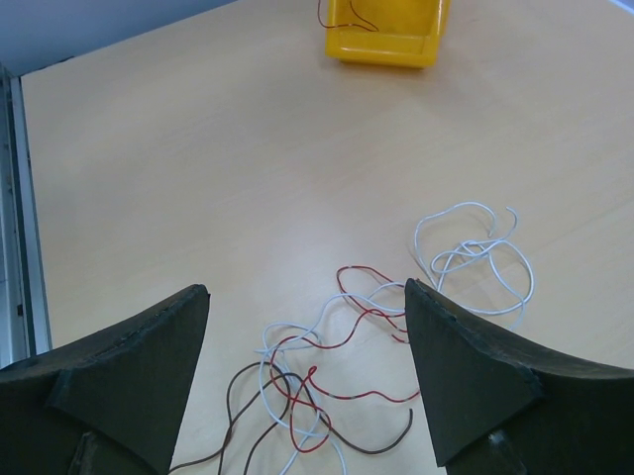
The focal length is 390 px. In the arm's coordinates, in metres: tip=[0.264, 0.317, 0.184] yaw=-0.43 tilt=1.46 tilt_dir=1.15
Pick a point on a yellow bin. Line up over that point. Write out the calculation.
Yellow bin: pixel (408, 32)
Spot straight below the gripper: (327, 386)
Gap right in the picture: about 0.106 m
Gap up in the picture: about 0.388 m
Picture right, in the arm's axes = (cos(yaw), sin(yaw)) = (cos(-0.43), sin(-0.43)) = (0.909, -0.417)
Picture up, in the arm's axes = (-sin(yaw), cos(yaw)) = (0.417, 0.909)
Move = gap right * picture right + gap up * picture up = 0.106 * (0.909, -0.417) + 0.388 * (0.417, 0.909) = (0.258, 0.308) m
New position = tip + move = (0.264, 0.317) + (0.258, 0.308) = (0.522, 0.625) m
Distance to move = sqrt(0.258^2 + 0.308^2) = 0.402 m
Lined up before moving (within 0.02 m)? 0.402 >= 0.02, so no
